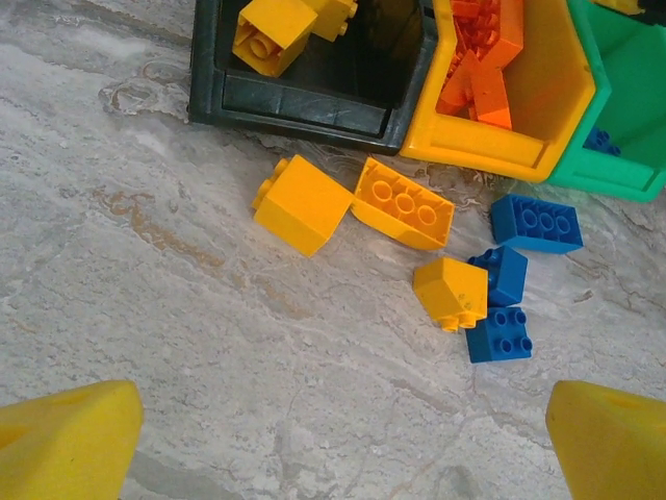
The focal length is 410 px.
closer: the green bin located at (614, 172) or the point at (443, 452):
point at (443, 452)
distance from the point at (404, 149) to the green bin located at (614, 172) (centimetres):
18.1
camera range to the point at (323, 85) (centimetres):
27.1
